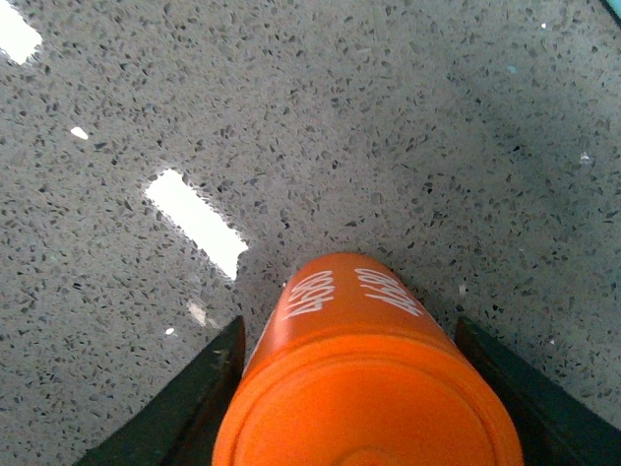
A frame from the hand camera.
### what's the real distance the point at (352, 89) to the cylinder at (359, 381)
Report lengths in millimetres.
~99 millimetres

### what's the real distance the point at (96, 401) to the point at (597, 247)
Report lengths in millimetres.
~181 millimetres

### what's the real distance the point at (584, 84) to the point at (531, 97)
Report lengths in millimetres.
~16 millimetres

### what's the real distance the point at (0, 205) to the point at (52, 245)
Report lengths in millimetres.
~22 millimetres

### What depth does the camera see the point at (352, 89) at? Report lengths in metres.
Close to 0.127 metres.

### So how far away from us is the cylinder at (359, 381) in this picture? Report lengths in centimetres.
It's about 5.5 centimetres away.

